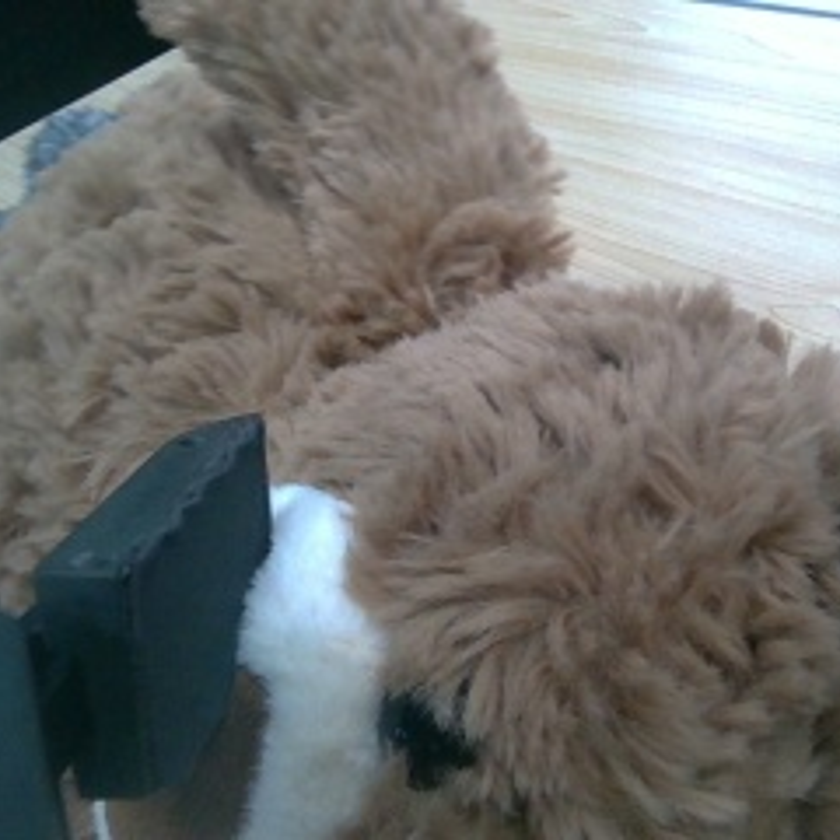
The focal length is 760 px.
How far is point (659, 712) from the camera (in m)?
0.08
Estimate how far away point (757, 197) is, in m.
0.29
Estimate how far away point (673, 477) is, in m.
0.09
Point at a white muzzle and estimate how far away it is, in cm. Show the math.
Location: (306, 645)
Endpoints: (243, 663), (379, 663)
Span in the image = 379 - 243 = 136 px
Physical span ≈ 1.6 cm
Distance = focal length * physical span / span in the image = 760 * 1.6 / 136 = 8.9 cm
